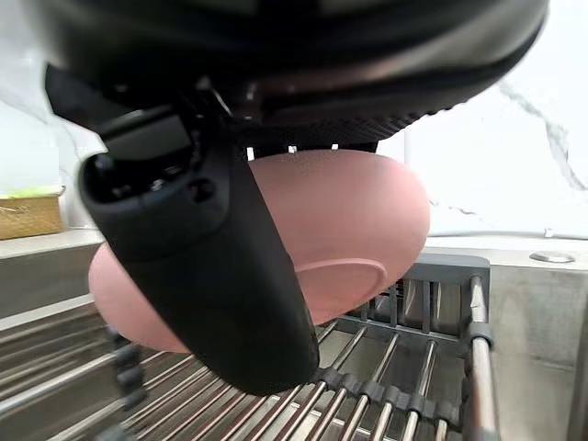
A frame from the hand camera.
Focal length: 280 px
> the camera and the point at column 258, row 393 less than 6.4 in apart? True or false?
true
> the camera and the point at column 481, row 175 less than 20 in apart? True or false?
true
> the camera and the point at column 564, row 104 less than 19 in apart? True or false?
true
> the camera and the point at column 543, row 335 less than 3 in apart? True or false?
false
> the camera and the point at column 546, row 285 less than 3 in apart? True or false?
false
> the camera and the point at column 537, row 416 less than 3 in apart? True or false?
false
